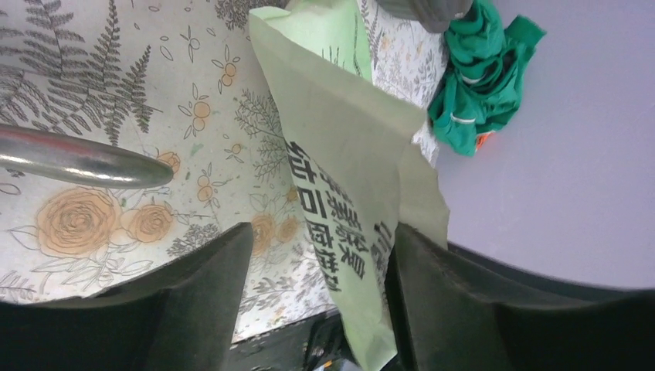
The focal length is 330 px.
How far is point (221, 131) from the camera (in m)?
0.24
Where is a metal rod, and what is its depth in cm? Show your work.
Location: (78, 158)
Endpoints: (80, 183), (88, 140)
Apparent size = √((88 − 80)² + (183 − 140)²) = 44 px
True size ≈ 1.9 cm
Depth = focal length × true size / apparent size = 330 × 1.9 / 44 = 14.2 cm
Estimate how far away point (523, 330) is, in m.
0.05
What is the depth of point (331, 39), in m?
0.24
